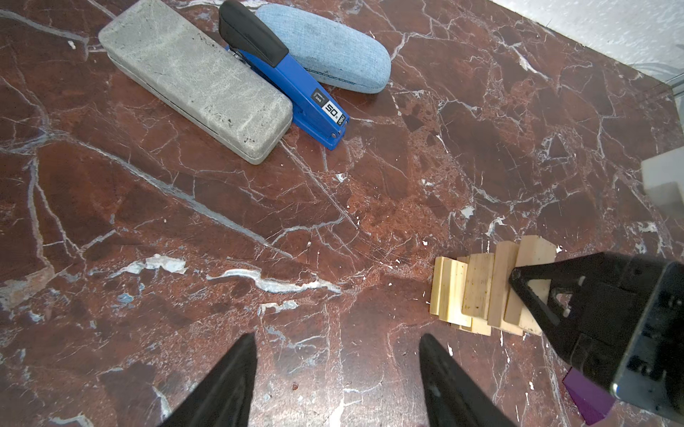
Prompt: If the grey case at <165, 54> swapped spots with whatever lies at the centre of the frame, would the grey case at <165, 54> head left or right?
Response: right

Prompt: Would turning the camera right reduce the error in centring the grey case at <165, 54>?
Response: no

